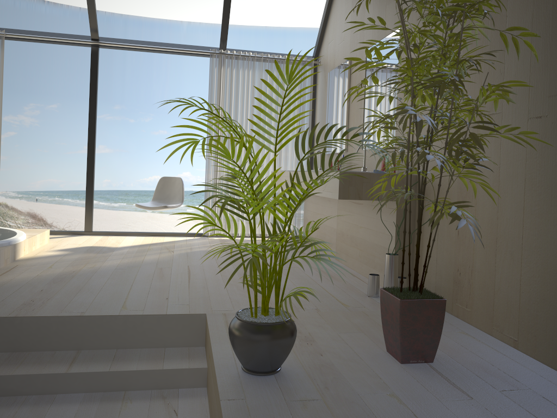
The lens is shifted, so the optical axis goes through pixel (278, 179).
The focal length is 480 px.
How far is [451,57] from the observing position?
1.81 meters

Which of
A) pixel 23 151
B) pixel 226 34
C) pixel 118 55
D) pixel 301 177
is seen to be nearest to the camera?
pixel 301 177

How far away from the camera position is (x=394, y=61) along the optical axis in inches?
140

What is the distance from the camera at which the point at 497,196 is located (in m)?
2.34

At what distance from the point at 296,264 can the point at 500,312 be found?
1.96m

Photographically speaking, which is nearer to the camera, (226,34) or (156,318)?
(156,318)

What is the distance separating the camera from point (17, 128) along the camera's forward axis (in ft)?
45.0

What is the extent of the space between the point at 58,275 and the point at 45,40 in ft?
9.74

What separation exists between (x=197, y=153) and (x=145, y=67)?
3.15 metres

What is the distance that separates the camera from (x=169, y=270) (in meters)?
3.55

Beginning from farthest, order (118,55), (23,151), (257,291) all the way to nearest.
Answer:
1. (118,55)
2. (23,151)
3. (257,291)

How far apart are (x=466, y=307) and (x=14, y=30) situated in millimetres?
5060

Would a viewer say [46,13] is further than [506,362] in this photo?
Yes

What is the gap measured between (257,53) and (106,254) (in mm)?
2819

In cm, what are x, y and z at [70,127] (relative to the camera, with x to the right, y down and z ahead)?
(-623, -159, 1446)

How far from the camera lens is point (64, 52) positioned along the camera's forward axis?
14.3 metres

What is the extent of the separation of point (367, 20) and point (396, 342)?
2993mm

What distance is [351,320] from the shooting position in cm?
250

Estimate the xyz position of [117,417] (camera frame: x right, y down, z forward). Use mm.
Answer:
(-647, 956, 1938)

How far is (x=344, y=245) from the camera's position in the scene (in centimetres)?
409

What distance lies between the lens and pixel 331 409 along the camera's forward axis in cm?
154

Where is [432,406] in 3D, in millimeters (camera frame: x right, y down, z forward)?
(505, 742, 1581)

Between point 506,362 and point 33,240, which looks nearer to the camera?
point 506,362
